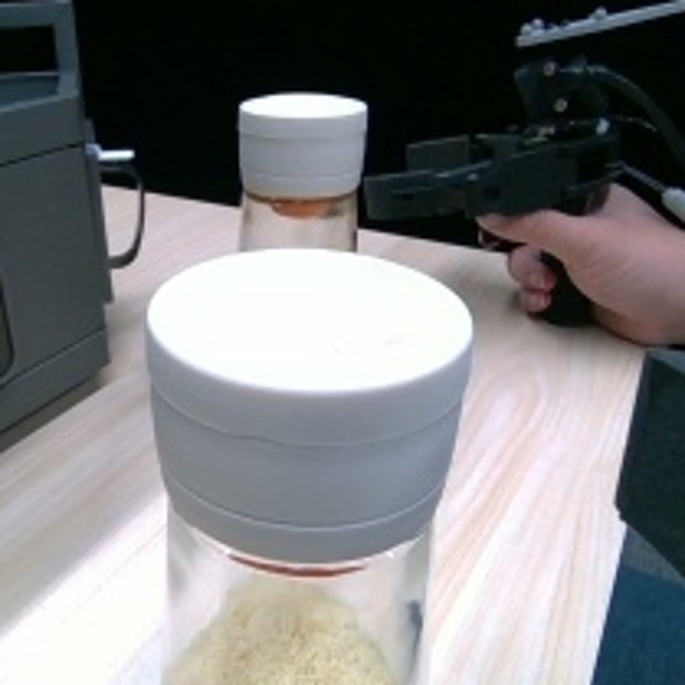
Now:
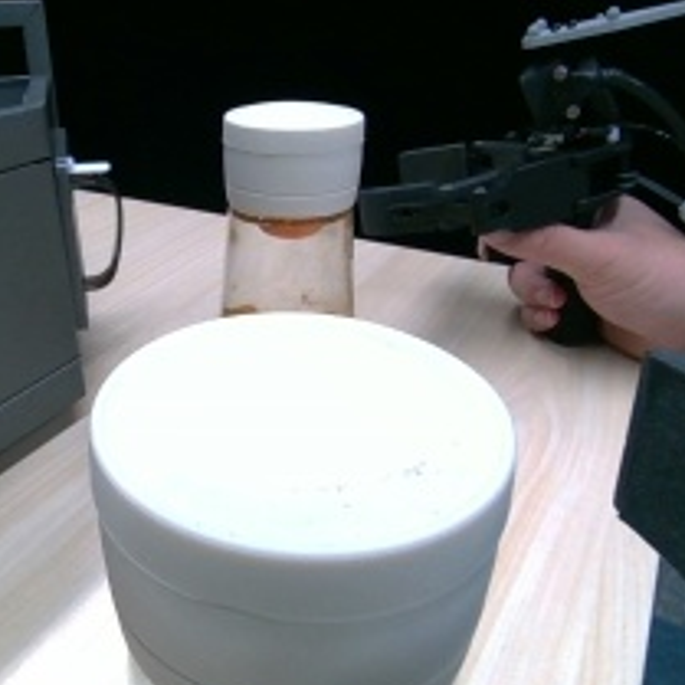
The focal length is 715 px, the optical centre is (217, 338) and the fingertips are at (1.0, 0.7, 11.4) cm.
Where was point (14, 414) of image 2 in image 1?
[48, 376]
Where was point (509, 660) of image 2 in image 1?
[492, 584]
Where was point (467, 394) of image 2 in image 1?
[434, 300]
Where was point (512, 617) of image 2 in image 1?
[498, 549]
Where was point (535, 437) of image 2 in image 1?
[524, 402]
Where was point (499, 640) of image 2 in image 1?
[485, 567]
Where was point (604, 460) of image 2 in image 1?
[586, 424]
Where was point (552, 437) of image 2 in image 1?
[539, 403]
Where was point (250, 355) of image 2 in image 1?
[265, 276]
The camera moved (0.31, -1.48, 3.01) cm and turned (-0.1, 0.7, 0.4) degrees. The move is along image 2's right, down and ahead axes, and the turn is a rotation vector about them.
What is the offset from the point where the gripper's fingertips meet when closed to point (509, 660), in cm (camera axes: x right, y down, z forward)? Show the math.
In image 1: (492, 584)
Lens distortion: small
Without the rotation = (492, 584) rotated by (0.1, -0.7, -0.4) degrees = (484, 580)
Parallax in y = 580 − 660 = -80 px
Pixels from centre = 580 − 338 = 242 px
Depth = (focal length × move down − pixels from centre × move ahead) / parallax = (715 × (-1.48) − 242 × 3.01) / (-80) = (-1058.2 − 728.42) / (-80) = -1786.62 / (-80) = 22.3 cm
Right of the camera = (x − centre x) × depth / focal length = (509 − 217) × 22.3 / 715 = 9.1 cm
Down from the camera = (y − centre y) × depth / focal length = (660 − 338) × 22.3 / 715 = 10.0 cm
From the fingertips = (right, down, depth) − fingertips = (9.1, 10.0, 22.3) − (1.0, 0.7, 11.4) = (8.1, 9.3, 10.9) cm
If I closed now, would that point be between the fingertips? no
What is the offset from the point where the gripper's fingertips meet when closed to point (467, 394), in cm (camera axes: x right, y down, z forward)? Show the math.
In image 1: (434, 300)
Lens distortion: small
Without the rotation = (434, 300) rotated by (0.1, -0.7, -0.4) degrees = (424, 297)
Parallax in y = 297 − 394 = -97 px
Pixels from centre = 297 − 338 = -41 px
Depth = (focal length × move down − pixels from centre × move ahead) / parallax = (715 × (-1.48) − (-41) × 3.01) / (-97) = (-1058.2 − (-123.41)) / (-97) = -934.79 / (-97) = 9.6 cm
Right of the camera = (x − centre x) × depth / focal length = (467 − 217) × 9.6 / 715 = 3.4 cm
Down from the camera = (y − centre y) × depth / focal length = (394 − 338) × 9.6 / 715 = 0.8 cm
From the fingertips = (right, down, depth) − fingertips = (3.4, 0.8, 9.6) − (1.0, 0.7, 11.4) = (2.4, 0.1, -1.8) cm
If I closed now, would that point be between the fingertips? maybe
